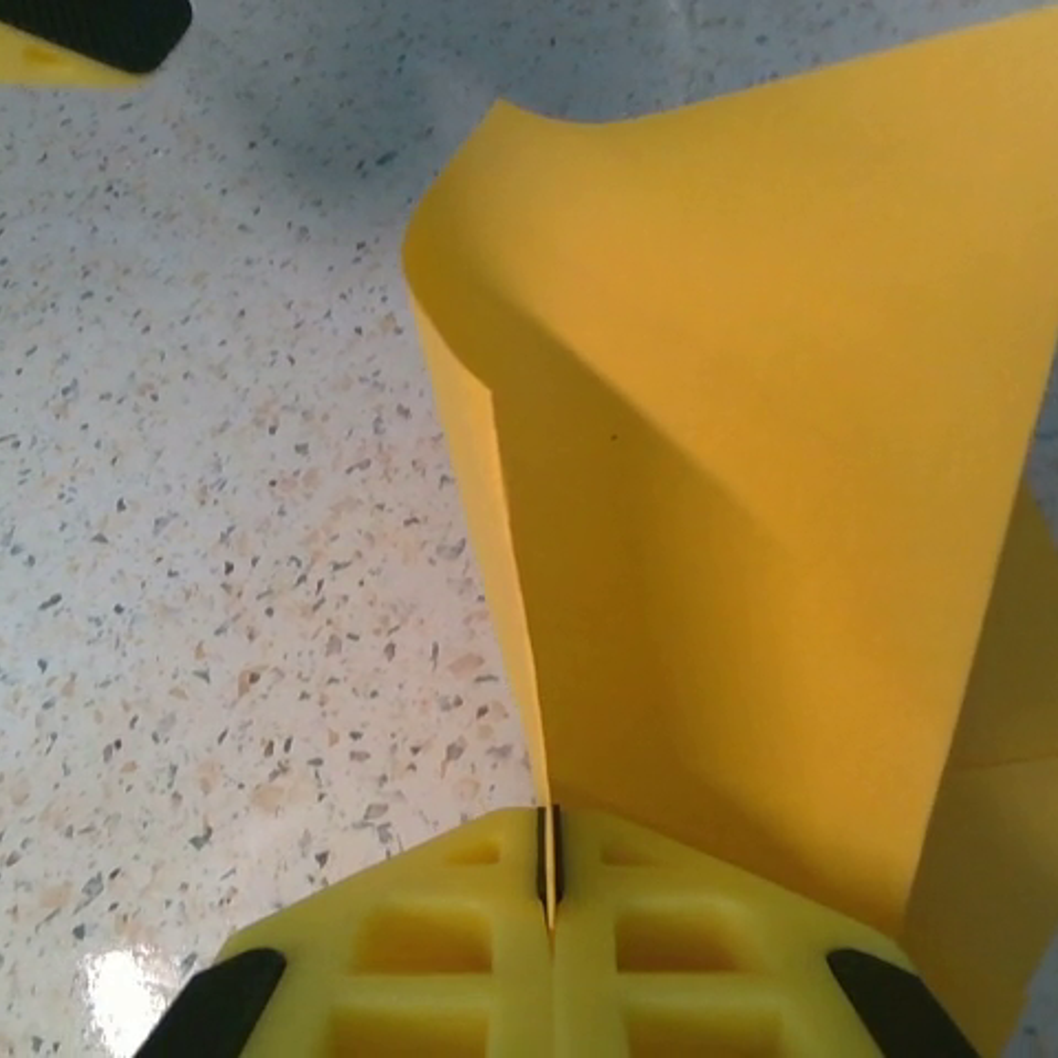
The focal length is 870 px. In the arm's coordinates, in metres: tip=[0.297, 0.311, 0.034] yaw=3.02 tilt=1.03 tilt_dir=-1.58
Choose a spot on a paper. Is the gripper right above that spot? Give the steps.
Paper: at (741, 331)
Going straight down, the gripper lands at: (588, 898)
Offset right in the picture ≈ 0.028 m
Offset up in the picture ≈ 0.063 m
Picture right, in the arm's axes = (cos(yaw), sin(yaw)) = (cos(3.02), sin(3.02)) = (-0.993, 0.121)
Picture up, in the arm's axes = (-sin(yaw), cos(yaw)) = (-0.121, -0.993)
Move = offset right · picture right + offset up · picture up = 0.028 · (-0.993, 0.121) + 0.063 · (-0.121, -0.993) = (-0.035, -0.059) m
New position = tip + move = (0.297, 0.311) + (-0.035, -0.059) = (0.262, 0.252) m
Length of the move = √((-0.035)² + (-0.059)²) = 0.069 m
Lined up (within 0.02 m)? 0.069 ≥ 0.02, so no
